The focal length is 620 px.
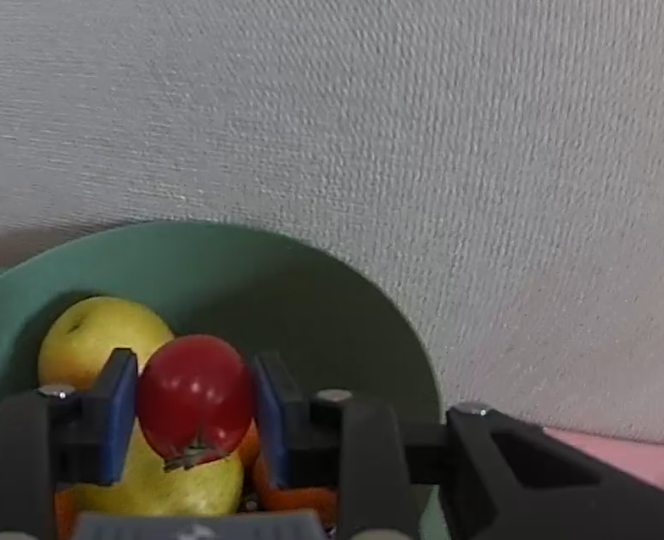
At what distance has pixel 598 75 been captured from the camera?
224 millimetres

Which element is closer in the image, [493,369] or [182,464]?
[182,464]

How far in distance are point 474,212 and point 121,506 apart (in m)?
0.17

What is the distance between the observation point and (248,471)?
230 mm

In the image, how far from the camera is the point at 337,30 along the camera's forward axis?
231 millimetres

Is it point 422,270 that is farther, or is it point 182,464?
point 422,270

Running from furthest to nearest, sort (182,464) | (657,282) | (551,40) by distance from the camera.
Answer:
(657,282) → (551,40) → (182,464)

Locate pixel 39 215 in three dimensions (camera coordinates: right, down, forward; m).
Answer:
(-0.142, -0.026, 0.286)

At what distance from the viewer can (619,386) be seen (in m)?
0.29

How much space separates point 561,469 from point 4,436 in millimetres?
76

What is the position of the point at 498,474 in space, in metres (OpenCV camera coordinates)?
(0.022, 0.026, 0.077)

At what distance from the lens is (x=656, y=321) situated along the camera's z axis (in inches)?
10.46

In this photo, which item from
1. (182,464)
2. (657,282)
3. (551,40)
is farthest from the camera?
(657,282)

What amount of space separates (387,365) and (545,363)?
0.09 m

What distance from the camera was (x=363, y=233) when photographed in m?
0.27

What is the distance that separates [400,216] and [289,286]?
2.17 inches

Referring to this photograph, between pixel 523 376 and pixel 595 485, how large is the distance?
225 millimetres

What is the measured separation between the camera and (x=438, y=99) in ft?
0.78

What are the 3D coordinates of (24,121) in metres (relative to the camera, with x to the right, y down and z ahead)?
(-0.141, -0.068, 0.264)

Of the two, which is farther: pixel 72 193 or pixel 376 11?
pixel 72 193

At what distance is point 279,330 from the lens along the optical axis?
281 millimetres

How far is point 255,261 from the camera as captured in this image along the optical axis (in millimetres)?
272

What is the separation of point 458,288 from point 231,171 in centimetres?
10.8
